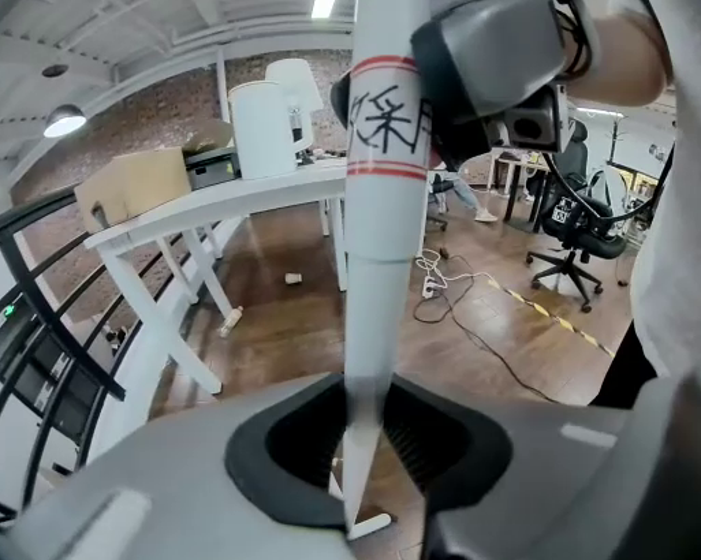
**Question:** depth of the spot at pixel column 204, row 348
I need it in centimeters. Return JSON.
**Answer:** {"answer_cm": 98.0}

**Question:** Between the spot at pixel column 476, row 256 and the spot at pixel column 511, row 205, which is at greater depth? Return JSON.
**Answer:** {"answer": "spot at pixel column 511, row 205"}

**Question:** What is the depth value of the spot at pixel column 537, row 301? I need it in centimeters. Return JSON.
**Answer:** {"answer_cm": 101.9}

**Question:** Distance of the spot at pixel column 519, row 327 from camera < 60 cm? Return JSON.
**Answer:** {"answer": false}

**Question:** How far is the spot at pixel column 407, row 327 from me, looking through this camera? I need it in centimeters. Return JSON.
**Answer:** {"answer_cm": 101.6}

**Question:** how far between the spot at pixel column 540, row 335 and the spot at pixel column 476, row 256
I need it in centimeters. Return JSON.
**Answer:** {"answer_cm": 84.2}

